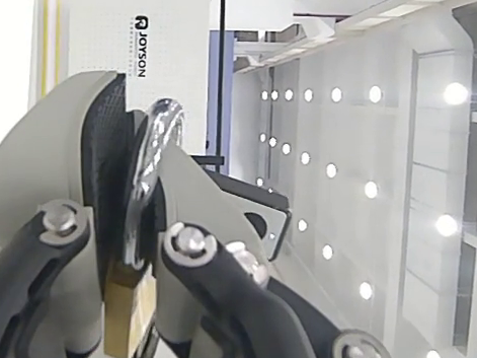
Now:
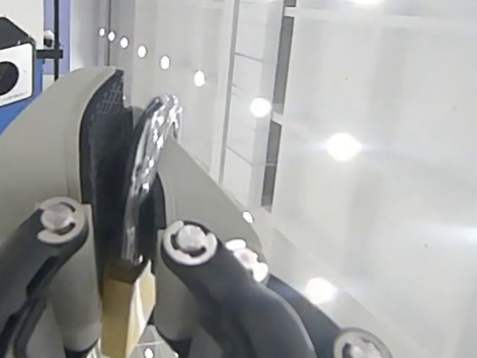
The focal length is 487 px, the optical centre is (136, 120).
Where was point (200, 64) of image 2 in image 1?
[371, 173]
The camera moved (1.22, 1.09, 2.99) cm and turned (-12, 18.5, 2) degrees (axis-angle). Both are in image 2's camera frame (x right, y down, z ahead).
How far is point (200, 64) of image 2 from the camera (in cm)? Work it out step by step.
Same point in image 1: (371, 173)
Lens distortion: small
With the camera's turn undone = (371, 173) rotated by (12, -18.5, -2) degrees = (198, 65)
Disparity in x = 198 - 200 = -2 px, too small to triangulate
Depth ≈ 869.1 cm
